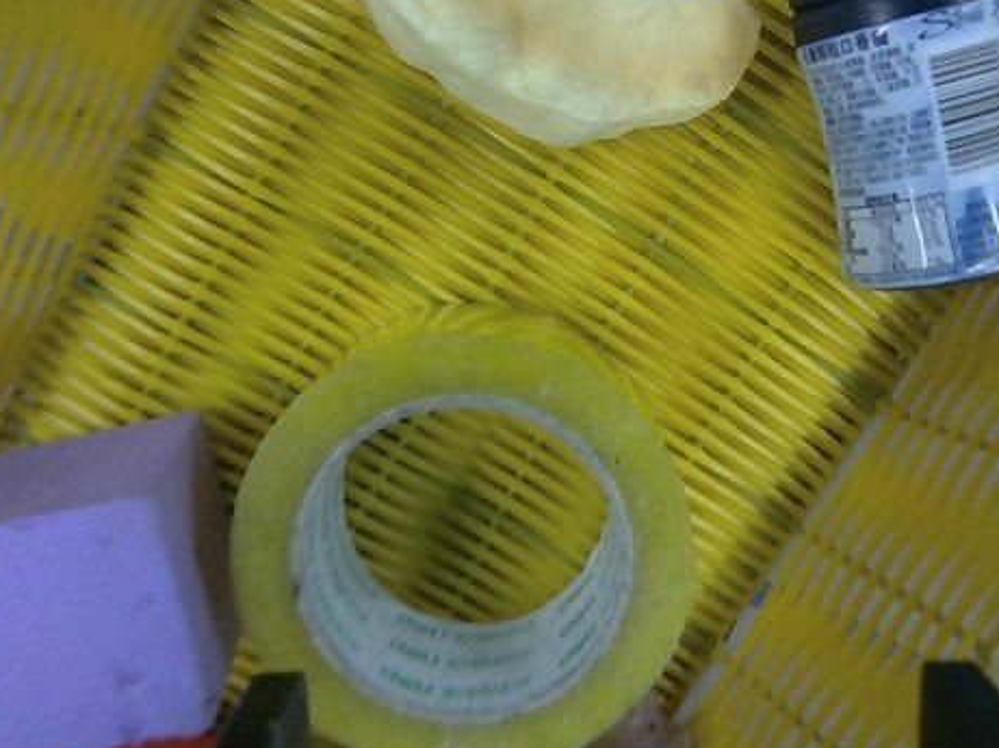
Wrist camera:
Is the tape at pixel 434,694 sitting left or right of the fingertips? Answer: Left.
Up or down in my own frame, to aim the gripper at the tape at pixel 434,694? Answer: Down.
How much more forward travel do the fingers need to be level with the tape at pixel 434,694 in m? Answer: 0.086 m.
